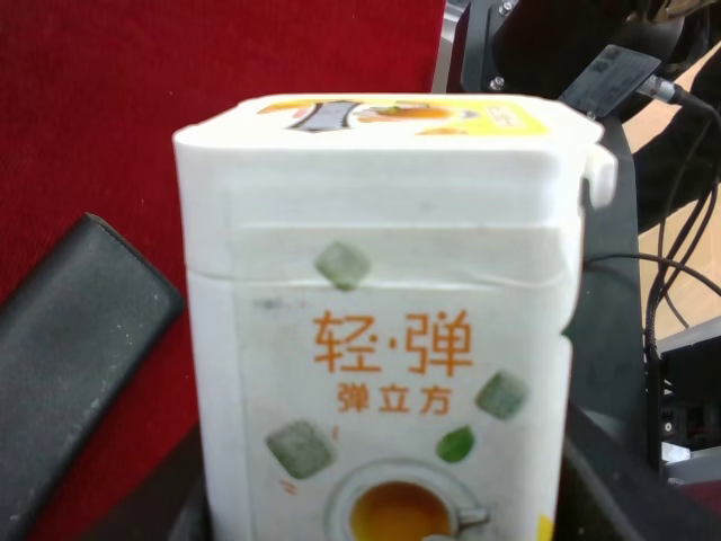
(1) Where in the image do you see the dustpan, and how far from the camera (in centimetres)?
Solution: I can't tell, because I don't see any dustpan.
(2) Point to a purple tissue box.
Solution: I can't spot any purple tissue box.
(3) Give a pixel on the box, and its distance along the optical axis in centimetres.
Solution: [384, 339], 7.1 centimeters
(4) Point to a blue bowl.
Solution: I can't spot any blue bowl.
